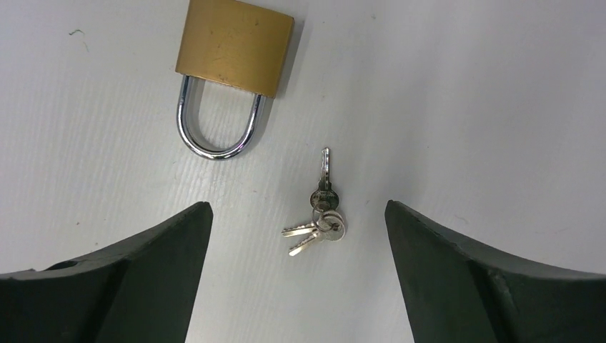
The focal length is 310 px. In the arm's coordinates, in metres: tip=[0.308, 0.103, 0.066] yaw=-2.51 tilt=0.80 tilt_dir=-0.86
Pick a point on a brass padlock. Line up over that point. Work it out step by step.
Brass padlock: at (236, 33)
Going straight down, the gripper lands at: (306, 189)
Offset right in the picture ≈ -0.042 m
Offset up in the picture ≈ 0.098 m
Picture right, in the arm's axes = (cos(yaw), sin(yaw)) = (cos(-2.51), sin(-2.51)) = (-0.807, -0.590)
Picture up, in the arm's axes = (-sin(yaw), cos(yaw)) = (0.590, -0.807)
Move = offset right · picture right + offset up · picture up = -0.042 · (-0.807, -0.590) + 0.098 · (0.590, -0.807) = (0.092, -0.054) m
New position = tip + move = (0.308, 0.103) + (0.092, -0.054) = (0.400, 0.049) m
Length of the move = √(0.092² + (-0.054)²) = 0.107 m
Lined up to begin with (within 0.02 m)? 0.107 ≥ 0.02, so no
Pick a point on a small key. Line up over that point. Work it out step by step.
Small key: at (324, 198)
Going straight down, the gripper lands at: (306, 189)
Offset right in the picture ≈ 0.012 m
Offset up in the picture ≈ -0.005 m
Picture right, in the arm's axes = (cos(yaw), sin(yaw)) = (cos(-2.51), sin(-2.51)) = (-0.807, -0.590)
Picture up, in the arm's axes = (-sin(yaw), cos(yaw)) = (0.590, -0.807)
Move = offset right · picture right + offset up · picture up = 0.012 · (-0.807, -0.590) + (-0.005) · (0.590, -0.807) = (-0.013, -0.003) m
New position = tip + move = (0.308, 0.103) + (-0.013, -0.003) = (0.295, 0.100) m
Length of the move = √((-0.013)² + (-0.003)²) = 0.013 m
Lined up to begin with (within 0.02 m)? 0.013 < 0.02, so yes
